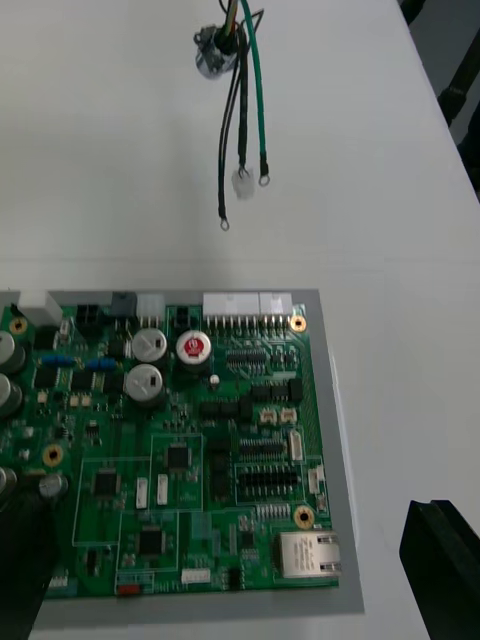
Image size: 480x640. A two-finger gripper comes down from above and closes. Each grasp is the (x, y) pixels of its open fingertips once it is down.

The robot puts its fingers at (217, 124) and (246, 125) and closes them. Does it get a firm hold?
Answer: Yes

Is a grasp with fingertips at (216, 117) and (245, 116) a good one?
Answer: Yes

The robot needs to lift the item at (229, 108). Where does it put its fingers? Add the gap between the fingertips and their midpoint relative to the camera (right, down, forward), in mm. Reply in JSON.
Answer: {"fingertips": [[218, 123], [244, 123]], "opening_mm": 28, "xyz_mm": [-3, -210, 415]}

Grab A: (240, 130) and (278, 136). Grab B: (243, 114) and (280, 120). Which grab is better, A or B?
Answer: A

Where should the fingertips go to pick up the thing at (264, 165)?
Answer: [[248, 154], [270, 154]]

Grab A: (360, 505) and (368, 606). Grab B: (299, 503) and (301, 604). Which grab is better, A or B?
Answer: B

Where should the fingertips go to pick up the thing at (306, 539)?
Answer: [[301, 503], [309, 604]]

